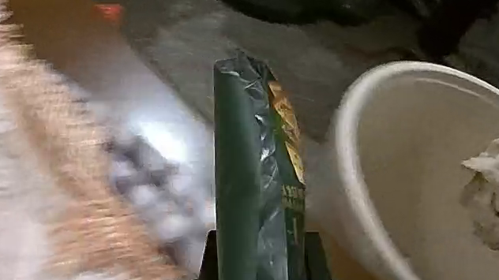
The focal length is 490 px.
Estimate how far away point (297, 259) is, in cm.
9.2
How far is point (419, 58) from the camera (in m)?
1.112
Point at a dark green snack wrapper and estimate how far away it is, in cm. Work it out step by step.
Pixel: (257, 131)
Edge pixels: (216, 208), (304, 207)
Apparent size = √((304 − 216)² + (208 − 207)²) = 88 px
Actual size ≈ 1.8 cm
Depth = focal length × actual size / apparent size = 490 × 1.8 / 88 = 10.0 cm
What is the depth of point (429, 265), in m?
0.525
